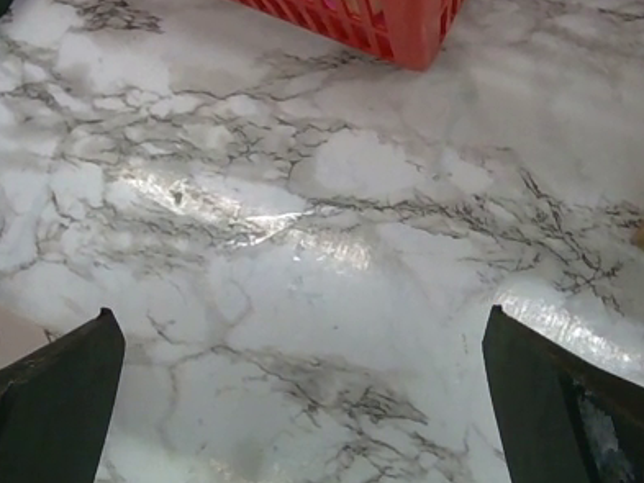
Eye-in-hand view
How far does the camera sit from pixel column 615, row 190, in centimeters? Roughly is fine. Depth: 36 cm.
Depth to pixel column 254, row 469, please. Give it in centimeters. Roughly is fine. Close to 38 cm.
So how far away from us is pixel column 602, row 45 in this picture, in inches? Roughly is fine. Close to 15 in.
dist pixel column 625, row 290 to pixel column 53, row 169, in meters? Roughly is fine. 0.37 m or so.
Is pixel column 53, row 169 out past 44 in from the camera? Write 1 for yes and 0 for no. 0
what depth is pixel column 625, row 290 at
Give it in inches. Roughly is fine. 14 in from the camera.
